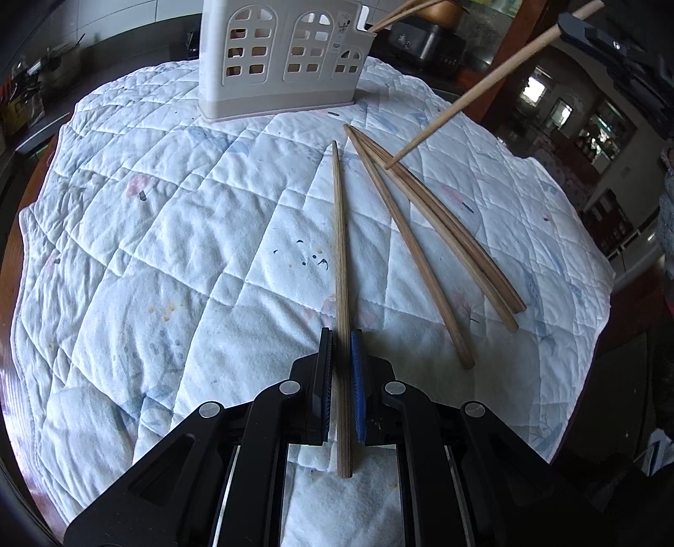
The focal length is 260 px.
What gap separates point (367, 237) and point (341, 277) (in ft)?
0.130

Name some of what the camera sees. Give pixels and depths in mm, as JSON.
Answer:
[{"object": "white utensil holder", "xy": [277, 59], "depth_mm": 178}]

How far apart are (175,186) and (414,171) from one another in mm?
206

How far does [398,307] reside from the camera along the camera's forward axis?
14.5 cm

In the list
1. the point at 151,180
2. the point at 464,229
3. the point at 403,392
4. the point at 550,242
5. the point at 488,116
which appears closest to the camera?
the point at 403,392

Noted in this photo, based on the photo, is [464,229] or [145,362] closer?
[145,362]

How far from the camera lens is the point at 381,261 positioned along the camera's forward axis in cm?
15.8

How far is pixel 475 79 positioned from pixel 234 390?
1.306m

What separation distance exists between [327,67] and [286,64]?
5.2cm

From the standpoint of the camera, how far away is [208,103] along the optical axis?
18.6 centimetres

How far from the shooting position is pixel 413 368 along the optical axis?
126 millimetres

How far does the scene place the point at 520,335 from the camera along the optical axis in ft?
0.517

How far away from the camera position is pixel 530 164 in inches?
14.20

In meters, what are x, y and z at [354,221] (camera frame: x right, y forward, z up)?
(0.009, 0.169, 0.034)

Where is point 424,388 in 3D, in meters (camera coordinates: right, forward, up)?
(0.045, 0.122, -0.061)

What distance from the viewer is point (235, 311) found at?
120mm

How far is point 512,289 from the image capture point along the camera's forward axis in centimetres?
17.0

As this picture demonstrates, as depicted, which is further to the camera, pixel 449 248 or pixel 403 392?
pixel 449 248
